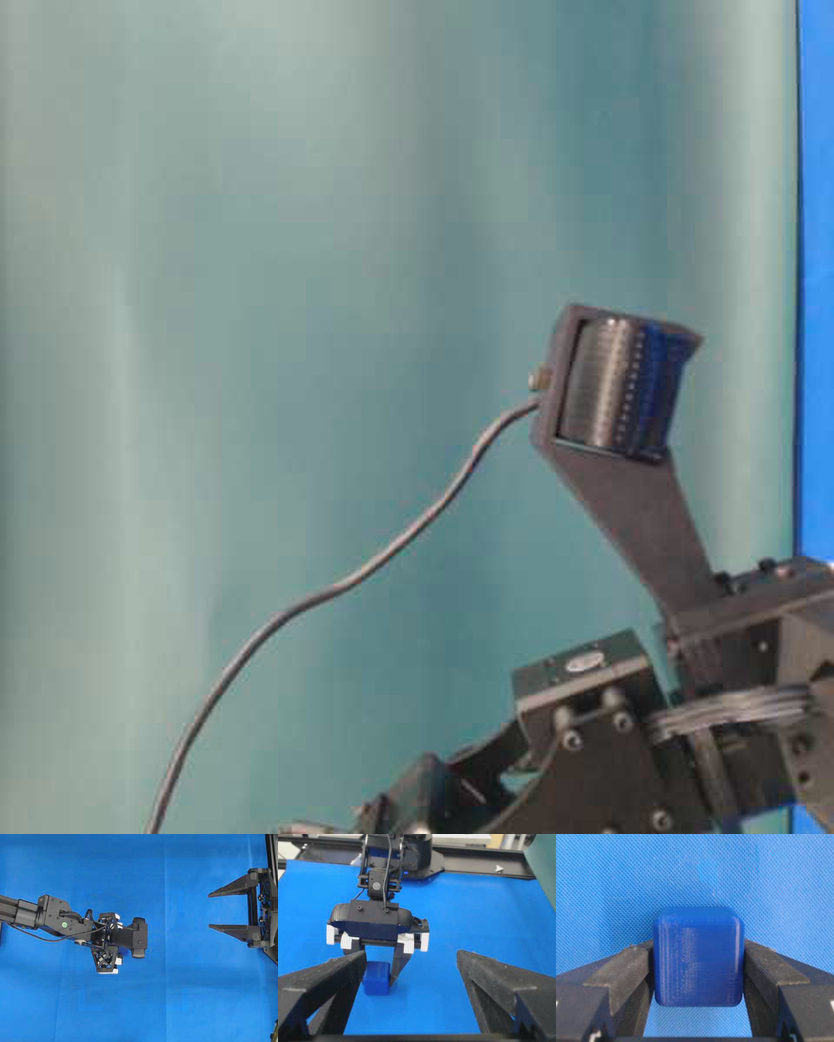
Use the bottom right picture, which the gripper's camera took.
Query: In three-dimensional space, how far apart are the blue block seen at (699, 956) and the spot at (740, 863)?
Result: 2.4 inches.
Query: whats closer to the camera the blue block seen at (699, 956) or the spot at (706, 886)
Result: The blue block seen at (699, 956).
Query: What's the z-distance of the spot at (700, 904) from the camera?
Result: 6.4 inches.
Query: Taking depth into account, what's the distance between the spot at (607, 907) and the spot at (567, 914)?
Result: 0.9 inches.
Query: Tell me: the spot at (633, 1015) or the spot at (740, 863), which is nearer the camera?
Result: The spot at (633, 1015).
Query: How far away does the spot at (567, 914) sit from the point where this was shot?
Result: 6.4 inches.
